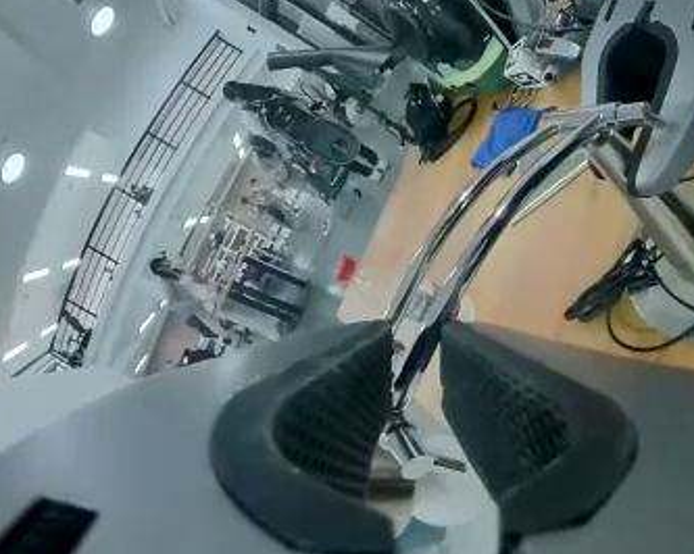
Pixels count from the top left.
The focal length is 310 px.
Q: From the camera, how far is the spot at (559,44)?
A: 0.331 m
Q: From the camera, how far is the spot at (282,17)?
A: 4.048 m
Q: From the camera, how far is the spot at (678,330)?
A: 0.197 m
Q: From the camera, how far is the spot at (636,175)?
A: 0.107 m
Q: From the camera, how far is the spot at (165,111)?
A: 4.843 m
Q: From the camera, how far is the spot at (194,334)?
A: 5.212 m
